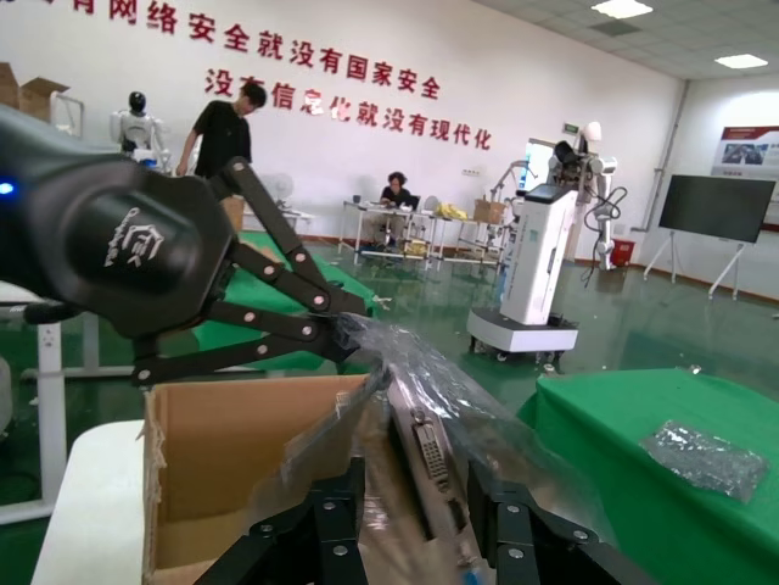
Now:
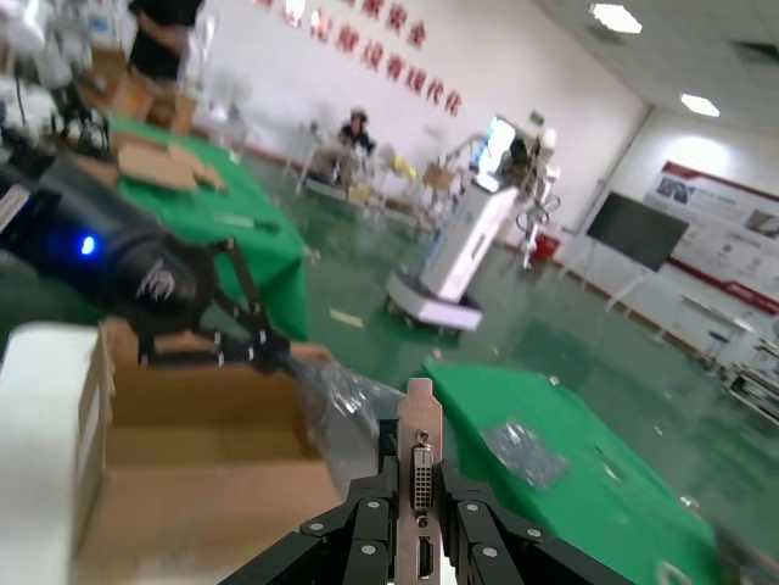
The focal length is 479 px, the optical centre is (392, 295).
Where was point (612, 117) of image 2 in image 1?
[649, 104]
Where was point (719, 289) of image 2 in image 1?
out of view
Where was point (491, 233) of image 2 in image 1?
[561, 244]
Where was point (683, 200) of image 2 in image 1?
[756, 161]
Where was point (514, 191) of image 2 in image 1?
[573, 194]
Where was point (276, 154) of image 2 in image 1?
[328, 234]
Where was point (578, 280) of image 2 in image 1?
[667, 276]
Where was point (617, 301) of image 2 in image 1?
[717, 286]
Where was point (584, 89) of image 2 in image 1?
[611, 86]
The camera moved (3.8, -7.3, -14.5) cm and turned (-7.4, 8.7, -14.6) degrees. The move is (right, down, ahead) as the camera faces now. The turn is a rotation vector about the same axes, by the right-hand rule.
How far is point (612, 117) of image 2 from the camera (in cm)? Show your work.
Same point in image 1: (649, 104)
Lens distortion: small
Corrected for the turn = (649, 104) rotated by (7.4, -8.7, 14.6) degrees = (618, 108)
Shift in y = 108 − 117 = -9 px, too small to triangulate
Depth by eye ≈ 751.4 cm
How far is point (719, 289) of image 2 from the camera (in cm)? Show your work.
Same point in image 1: out of view, so can't triangulate
Depth by eye ≈ 653.0 cm
